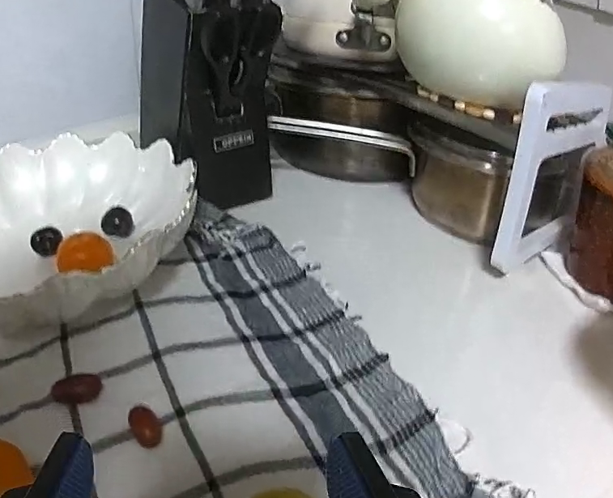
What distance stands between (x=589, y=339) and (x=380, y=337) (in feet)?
0.606

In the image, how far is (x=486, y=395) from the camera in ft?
1.005

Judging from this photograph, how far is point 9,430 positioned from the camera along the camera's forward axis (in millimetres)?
246

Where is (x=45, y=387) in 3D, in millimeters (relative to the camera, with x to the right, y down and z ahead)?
(-165, 87, 280)

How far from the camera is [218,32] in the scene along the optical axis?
0.376 meters

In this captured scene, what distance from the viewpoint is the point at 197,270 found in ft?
1.314

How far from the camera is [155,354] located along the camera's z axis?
1.034 ft

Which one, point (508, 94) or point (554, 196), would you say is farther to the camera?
point (554, 196)

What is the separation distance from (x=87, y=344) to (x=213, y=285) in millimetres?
109

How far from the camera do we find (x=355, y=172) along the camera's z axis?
0.560 m

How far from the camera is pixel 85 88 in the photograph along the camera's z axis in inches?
20.75

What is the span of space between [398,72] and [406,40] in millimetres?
69

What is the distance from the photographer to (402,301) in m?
0.386

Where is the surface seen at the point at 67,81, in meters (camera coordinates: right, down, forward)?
(-0.265, -0.202, 0.508)

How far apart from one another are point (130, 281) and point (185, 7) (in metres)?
0.229

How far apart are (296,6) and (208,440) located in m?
0.452

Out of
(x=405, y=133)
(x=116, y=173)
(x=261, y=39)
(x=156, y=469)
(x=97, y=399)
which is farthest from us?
(x=405, y=133)

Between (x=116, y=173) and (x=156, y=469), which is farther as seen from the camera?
(x=116, y=173)

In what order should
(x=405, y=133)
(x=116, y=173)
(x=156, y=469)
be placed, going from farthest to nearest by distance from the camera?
(x=405, y=133) > (x=116, y=173) > (x=156, y=469)

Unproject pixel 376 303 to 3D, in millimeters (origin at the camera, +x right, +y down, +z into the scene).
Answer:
(55, 41, 381)

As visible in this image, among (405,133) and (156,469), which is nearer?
(156,469)

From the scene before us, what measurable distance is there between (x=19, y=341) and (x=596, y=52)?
0.607 m

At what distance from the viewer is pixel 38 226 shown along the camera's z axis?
43.8 cm
